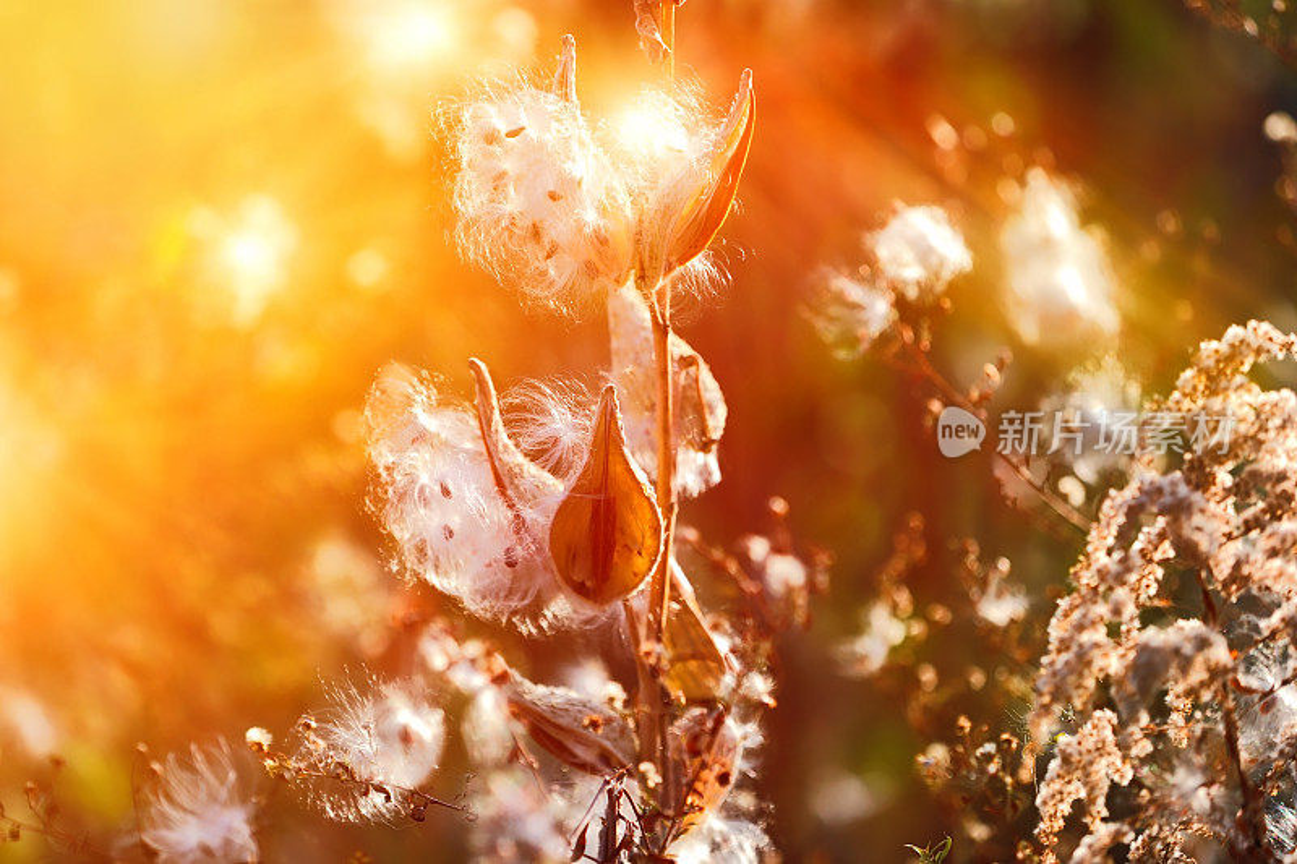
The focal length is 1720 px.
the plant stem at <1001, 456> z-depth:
31.4 inches
